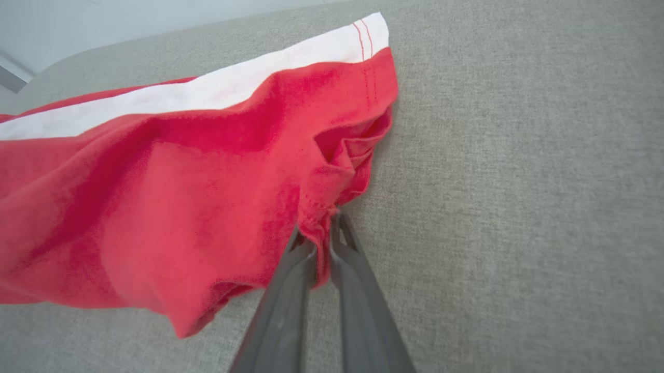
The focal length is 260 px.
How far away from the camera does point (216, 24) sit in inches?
10.41

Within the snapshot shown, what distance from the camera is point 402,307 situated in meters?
0.10

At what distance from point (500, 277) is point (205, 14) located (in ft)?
1.75

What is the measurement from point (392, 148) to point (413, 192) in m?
0.03

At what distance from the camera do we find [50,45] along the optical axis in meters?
0.58

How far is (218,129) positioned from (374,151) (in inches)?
3.48

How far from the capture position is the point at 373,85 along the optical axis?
144mm

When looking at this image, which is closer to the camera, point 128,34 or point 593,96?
point 593,96

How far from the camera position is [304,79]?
0.15 meters

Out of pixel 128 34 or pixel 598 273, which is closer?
pixel 598 273

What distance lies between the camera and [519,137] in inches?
4.66

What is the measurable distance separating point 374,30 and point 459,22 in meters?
0.06

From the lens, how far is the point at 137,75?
9.63 inches

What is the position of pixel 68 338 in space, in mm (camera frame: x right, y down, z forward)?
(-152, 89, 139)

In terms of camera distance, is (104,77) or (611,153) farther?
(104,77)

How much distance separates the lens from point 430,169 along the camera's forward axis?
12.1 centimetres

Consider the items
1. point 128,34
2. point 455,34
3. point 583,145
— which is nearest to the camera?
point 583,145

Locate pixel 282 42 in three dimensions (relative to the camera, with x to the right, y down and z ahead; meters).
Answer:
(-0.039, -0.116, 0.206)

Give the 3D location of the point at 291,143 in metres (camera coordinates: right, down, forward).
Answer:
(-0.021, -0.022, 0.136)

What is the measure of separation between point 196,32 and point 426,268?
1.025 ft

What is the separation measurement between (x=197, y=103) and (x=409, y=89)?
13.8 cm

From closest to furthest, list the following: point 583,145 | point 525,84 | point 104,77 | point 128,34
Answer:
point 583,145, point 525,84, point 104,77, point 128,34

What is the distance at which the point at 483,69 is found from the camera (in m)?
0.14
